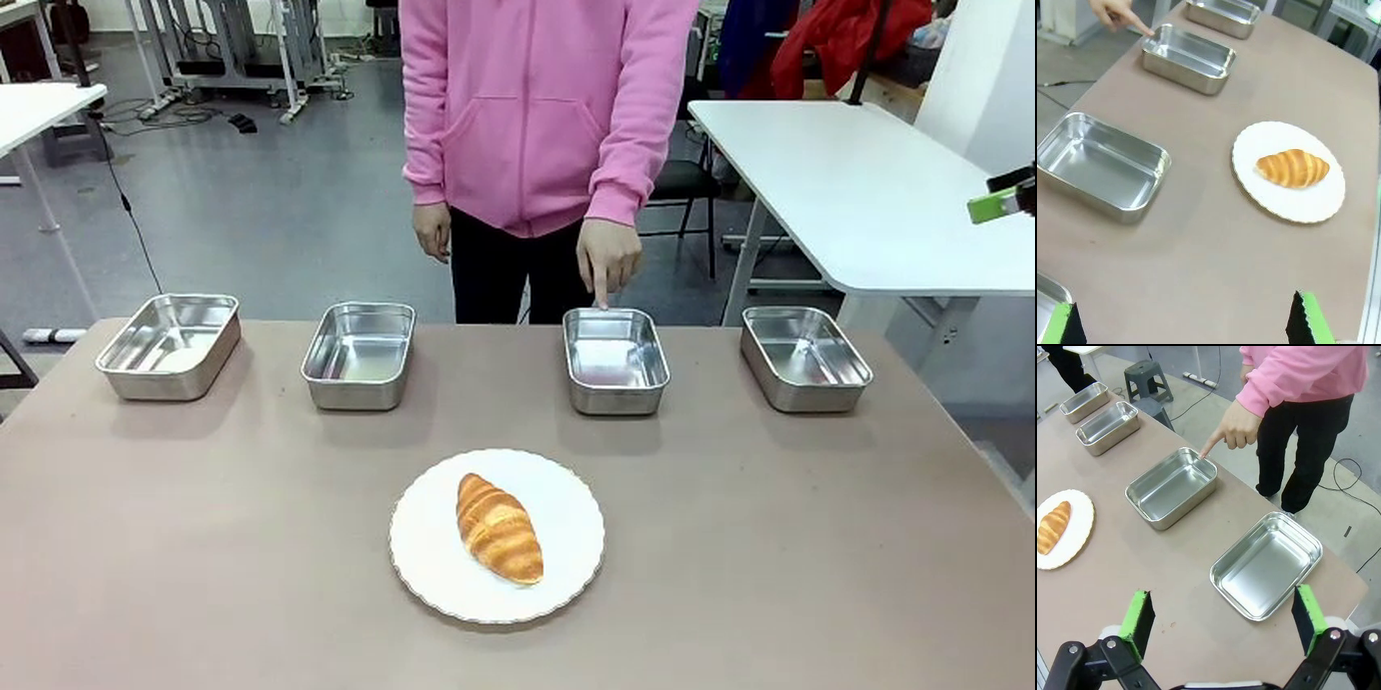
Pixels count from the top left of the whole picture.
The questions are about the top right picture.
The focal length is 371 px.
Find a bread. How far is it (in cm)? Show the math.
Location: (1292, 168)
Opposite edges: (1293, 149), (1293, 188)
Apparent size = 188 - 149 = 39 px
Real size ≈ 6.8 cm
Depth = focal length × real size / apparent size = 371 × 6.8 / 39 = 64.7 cm
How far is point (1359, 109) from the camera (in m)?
0.797
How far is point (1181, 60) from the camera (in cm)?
76.6
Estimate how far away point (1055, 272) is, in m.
0.488
